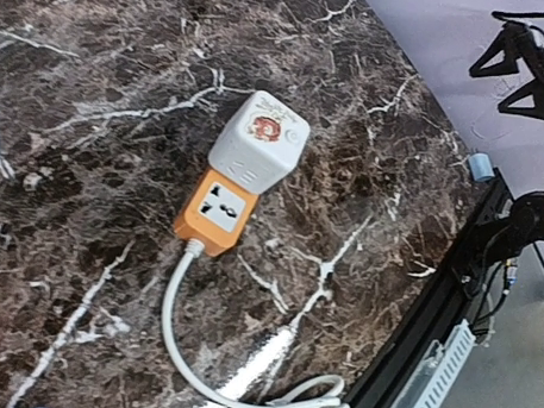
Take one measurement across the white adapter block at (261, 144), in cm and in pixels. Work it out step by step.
Actual span ~ 7.4 cm
Opposite edges: (234, 181), (288, 108)
Apparent span = sqrt((288 - 234)**2 + (181 - 108)**2) = 91 px
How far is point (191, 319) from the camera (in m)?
0.328
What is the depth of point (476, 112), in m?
0.696
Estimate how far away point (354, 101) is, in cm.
52.5
